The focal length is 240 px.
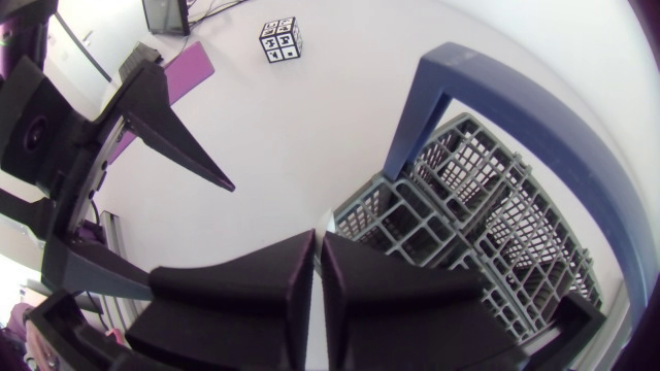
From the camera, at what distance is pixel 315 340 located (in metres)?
0.196

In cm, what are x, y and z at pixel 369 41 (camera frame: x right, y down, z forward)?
(9.1, -24.4, 37.8)

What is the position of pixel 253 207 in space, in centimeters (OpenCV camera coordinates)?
(-8.2, 4.1, 27.5)

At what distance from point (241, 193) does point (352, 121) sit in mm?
171

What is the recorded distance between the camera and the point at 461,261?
3.97 inches

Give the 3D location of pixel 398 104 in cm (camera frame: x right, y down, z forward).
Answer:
(10.8, -9.6, 30.3)

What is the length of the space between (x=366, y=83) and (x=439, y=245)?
28.5 cm

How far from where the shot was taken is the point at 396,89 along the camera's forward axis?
0.316 meters

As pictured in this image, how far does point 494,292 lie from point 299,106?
0.319 metres

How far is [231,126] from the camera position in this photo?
0.343 meters

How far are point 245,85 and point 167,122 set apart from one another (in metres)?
0.312

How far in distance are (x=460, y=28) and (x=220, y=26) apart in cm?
64.8

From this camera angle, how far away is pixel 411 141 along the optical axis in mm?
90

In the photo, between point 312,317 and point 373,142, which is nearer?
point 312,317

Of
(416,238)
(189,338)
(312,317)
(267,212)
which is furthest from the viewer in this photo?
(267,212)

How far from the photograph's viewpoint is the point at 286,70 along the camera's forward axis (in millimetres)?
378

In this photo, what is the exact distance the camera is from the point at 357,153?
281 millimetres

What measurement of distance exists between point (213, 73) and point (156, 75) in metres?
0.381

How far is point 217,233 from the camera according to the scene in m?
0.269

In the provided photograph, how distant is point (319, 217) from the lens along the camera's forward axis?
0.255 meters

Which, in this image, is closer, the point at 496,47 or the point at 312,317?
the point at 312,317

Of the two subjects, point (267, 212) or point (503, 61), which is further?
point (503, 61)

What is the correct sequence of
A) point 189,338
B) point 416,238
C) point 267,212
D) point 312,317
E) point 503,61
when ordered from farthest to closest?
1. point 503,61
2. point 267,212
3. point 312,317
4. point 416,238
5. point 189,338
